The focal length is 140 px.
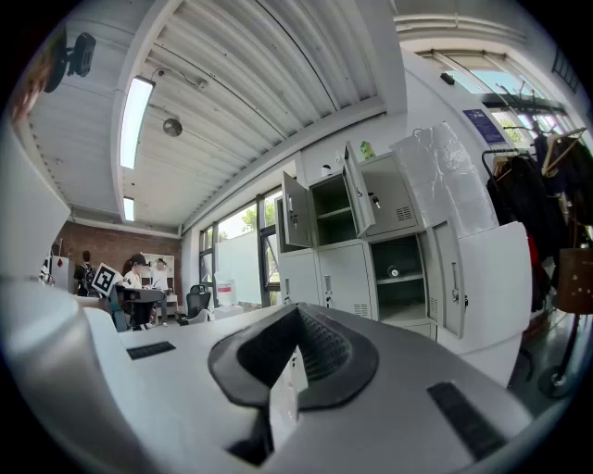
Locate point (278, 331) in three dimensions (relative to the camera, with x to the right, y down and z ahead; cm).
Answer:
(-1.3, 6.5, 8.2)

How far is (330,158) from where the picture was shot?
4.564 ft

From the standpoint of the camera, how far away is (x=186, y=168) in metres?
1.748

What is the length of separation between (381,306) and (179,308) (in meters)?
5.170

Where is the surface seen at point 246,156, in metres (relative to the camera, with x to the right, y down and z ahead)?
(-0.770, -1.152, 1.826)

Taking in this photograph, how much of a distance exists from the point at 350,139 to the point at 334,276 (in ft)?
4.663

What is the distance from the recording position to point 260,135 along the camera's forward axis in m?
1.524

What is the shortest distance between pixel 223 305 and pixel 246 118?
2308mm

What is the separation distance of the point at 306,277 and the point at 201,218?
3426 mm

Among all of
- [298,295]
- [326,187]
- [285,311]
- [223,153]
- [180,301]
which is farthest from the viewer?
[180,301]

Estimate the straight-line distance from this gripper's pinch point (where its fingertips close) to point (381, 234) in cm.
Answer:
69.4

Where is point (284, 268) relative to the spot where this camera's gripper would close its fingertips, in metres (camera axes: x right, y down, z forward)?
(-0.087, 0.173, 0.845)

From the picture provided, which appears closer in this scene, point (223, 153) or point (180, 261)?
point (223, 153)

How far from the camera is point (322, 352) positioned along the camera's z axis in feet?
0.242

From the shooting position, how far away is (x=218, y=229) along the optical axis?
3.189 metres

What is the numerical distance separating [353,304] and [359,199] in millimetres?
533

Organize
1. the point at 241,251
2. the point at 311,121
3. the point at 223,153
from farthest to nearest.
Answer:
the point at 241,251 → the point at 223,153 → the point at 311,121

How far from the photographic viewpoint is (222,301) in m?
1.584

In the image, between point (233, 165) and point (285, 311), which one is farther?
point (233, 165)

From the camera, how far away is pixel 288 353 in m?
0.090

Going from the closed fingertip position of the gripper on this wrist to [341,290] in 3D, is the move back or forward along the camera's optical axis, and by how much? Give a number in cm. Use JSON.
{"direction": "forward", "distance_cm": 61.4}

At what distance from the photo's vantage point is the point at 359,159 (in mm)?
1211

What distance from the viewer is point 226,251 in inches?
110.41

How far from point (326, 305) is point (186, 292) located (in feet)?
14.472

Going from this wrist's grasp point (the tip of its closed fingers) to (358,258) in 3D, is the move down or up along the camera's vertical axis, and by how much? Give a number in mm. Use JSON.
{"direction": "down", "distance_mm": 70}

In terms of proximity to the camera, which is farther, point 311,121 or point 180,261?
point 180,261

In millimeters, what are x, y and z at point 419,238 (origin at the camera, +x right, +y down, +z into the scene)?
(572, 14, 543)
